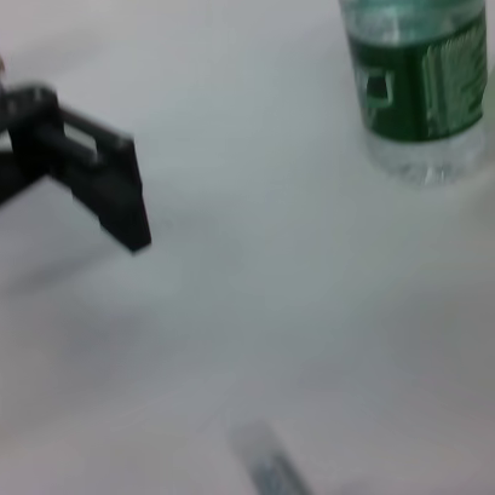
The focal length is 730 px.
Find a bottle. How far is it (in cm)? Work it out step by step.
Pixel: (424, 59)
Endpoints: (350, 50), (486, 48)
Span in pixels = √((486 - 350)² + (50 - 48)²) = 136 px
Physical span ≈ 5.6 cm
Distance = focal length × physical span / span in pixels = 730 × 5.6 / 136 = 30.1 cm
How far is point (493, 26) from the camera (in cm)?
44.1
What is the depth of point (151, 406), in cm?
28.4
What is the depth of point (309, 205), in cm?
35.4
